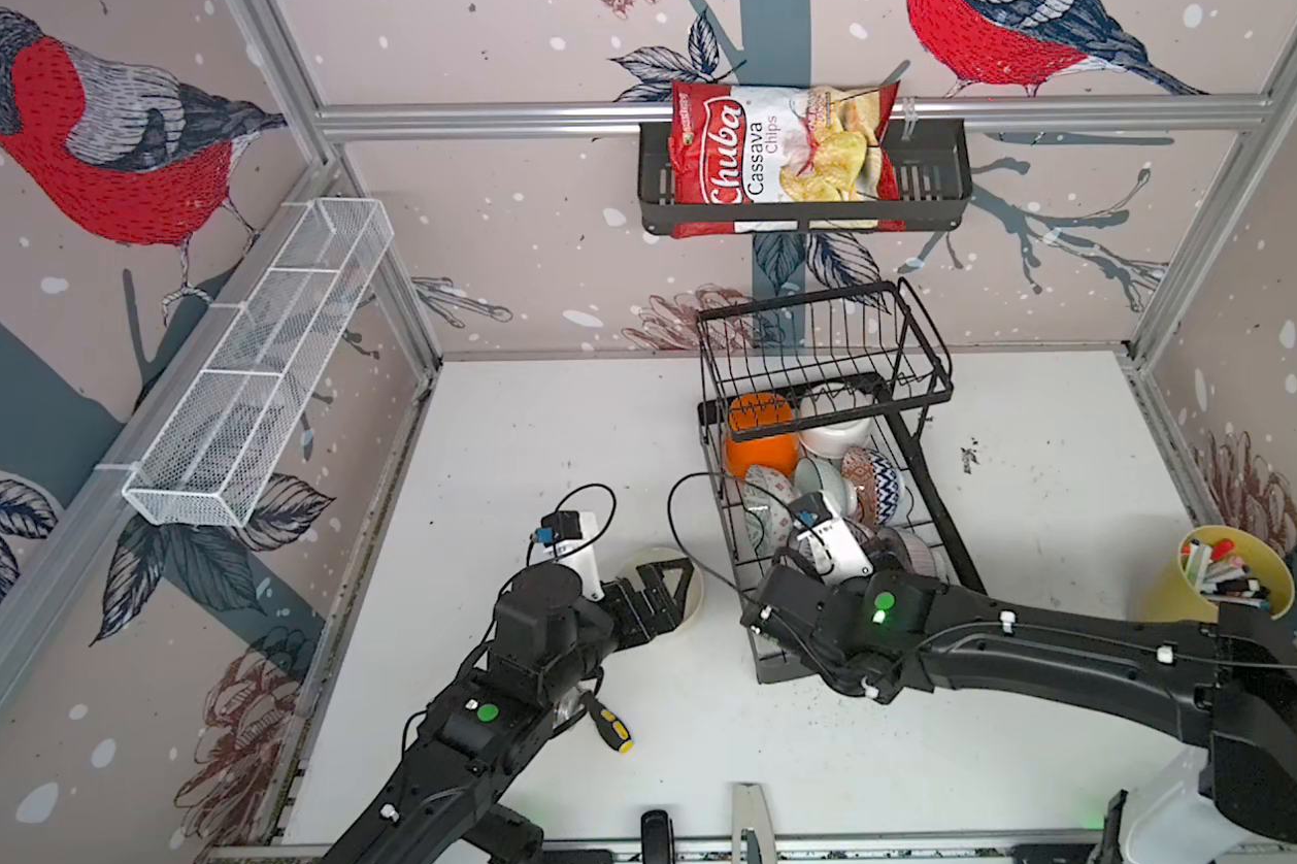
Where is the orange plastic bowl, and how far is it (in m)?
(761, 429), 0.817 m
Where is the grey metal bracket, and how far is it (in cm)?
(749, 806), 77.8 cm
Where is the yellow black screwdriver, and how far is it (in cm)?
(610, 728), 83.0 cm
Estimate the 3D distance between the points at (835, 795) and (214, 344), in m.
0.787
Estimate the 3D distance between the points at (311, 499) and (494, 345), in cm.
39.5
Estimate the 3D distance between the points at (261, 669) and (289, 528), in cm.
16.5
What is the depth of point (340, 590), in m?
1.020
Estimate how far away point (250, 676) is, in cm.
84.8
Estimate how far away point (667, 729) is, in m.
0.863
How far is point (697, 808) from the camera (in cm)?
79.8
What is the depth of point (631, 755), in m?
0.837
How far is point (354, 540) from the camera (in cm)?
107.4
